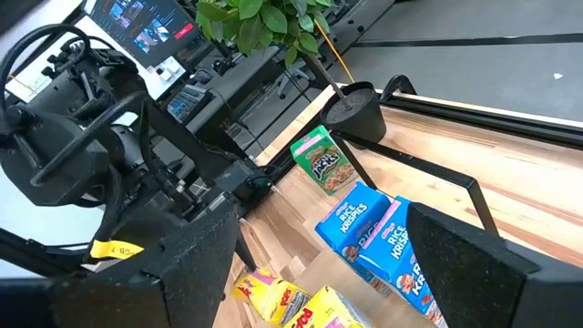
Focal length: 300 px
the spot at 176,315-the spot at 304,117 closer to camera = the spot at 176,315
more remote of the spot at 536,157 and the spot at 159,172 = the spot at 536,157
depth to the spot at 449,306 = 8.1cm
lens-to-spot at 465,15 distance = 244.2cm
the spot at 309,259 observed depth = 51.6cm
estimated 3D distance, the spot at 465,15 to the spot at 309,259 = 275.5cm
